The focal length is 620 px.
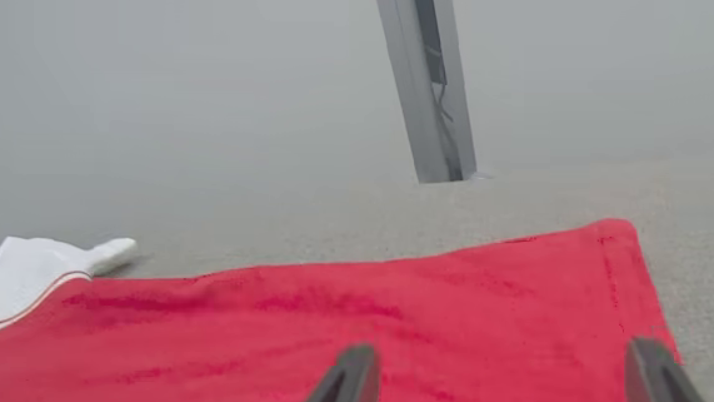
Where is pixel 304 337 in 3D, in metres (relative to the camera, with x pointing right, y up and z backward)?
(-0.022, -0.057, -0.265)

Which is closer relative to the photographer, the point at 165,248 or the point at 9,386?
the point at 9,386

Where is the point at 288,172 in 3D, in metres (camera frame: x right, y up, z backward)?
(-0.072, 0.029, -0.718)

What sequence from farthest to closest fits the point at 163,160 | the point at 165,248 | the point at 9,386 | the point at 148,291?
the point at 163,160
the point at 165,248
the point at 148,291
the point at 9,386

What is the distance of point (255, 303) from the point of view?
29.4 centimetres

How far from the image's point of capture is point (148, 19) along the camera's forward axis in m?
0.69

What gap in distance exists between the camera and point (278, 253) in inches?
13.68

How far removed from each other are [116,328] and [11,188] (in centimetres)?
59.2

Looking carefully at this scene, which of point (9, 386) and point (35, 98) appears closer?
point (9, 386)

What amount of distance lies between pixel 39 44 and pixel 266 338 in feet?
1.89

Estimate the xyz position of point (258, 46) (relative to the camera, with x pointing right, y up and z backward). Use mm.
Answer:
(-92, 148, -674)

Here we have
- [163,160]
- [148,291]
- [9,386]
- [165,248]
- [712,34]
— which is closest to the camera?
[9,386]

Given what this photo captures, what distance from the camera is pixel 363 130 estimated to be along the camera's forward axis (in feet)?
2.23

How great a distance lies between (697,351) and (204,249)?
0.27m

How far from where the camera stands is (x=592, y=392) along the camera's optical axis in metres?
0.20

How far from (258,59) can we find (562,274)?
487 millimetres

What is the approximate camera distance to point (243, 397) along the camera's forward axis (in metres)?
0.24

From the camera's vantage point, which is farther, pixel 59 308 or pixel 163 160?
pixel 163 160

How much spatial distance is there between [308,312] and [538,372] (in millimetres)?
112

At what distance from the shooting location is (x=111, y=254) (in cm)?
37.3

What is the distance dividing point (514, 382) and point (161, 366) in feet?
0.48

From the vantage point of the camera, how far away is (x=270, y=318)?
11.13 inches

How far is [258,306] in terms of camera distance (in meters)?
0.29
